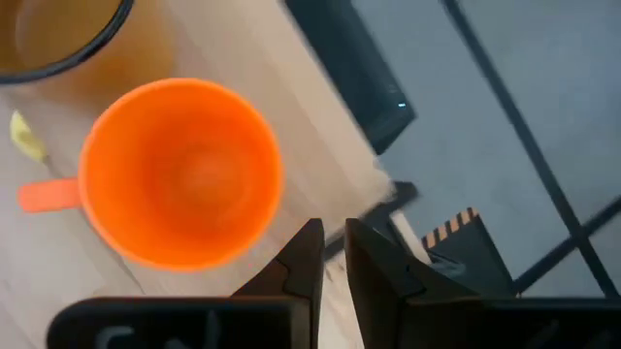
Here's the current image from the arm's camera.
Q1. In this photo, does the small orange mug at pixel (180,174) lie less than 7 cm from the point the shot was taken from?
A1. no

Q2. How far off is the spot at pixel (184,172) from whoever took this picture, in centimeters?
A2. 17.1 cm

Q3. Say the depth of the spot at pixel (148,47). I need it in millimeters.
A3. 219 mm

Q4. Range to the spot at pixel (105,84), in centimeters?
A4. 21.4 cm

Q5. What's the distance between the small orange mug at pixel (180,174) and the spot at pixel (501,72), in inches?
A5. 58.8 in

